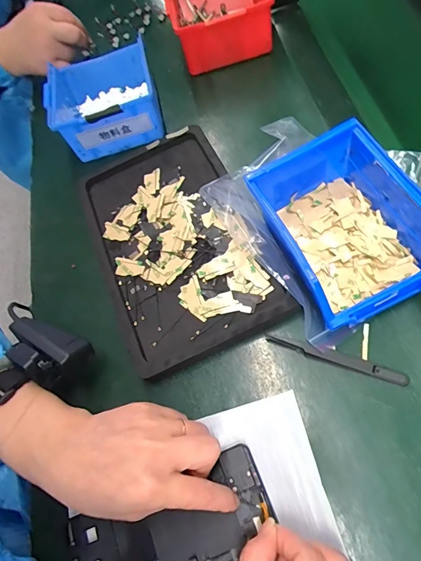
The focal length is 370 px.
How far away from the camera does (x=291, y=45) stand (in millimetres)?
522

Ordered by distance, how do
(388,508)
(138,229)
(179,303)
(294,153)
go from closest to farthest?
(388,508), (294,153), (179,303), (138,229)

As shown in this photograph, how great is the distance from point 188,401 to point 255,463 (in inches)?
2.91

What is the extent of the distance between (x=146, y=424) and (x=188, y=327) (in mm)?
103

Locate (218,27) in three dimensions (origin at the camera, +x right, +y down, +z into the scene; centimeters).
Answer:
(1.0, -31.8, 46.7)

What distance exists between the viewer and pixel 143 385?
33.2 centimetres

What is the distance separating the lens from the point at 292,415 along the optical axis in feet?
0.946

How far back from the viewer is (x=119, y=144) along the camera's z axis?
0.488 metres

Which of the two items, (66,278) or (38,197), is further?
(38,197)

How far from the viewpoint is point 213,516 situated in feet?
0.919

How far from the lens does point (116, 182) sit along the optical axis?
45.0 centimetres

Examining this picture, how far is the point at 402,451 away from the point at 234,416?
12.6 cm

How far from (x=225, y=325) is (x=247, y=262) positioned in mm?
65

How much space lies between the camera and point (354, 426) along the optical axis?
0.940 ft

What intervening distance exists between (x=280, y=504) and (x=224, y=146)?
0.369 m

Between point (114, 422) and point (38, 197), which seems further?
point (38, 197)

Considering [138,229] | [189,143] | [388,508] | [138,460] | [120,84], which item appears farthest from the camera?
[120,84]

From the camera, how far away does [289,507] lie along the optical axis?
27.1 centimetres

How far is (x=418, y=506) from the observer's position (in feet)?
0.857

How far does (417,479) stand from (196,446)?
0.533 ft

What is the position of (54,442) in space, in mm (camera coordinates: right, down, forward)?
(-106, 110, 253)

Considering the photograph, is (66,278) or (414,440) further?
(66,278)

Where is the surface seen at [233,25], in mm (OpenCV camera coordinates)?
(29, -323, 471)
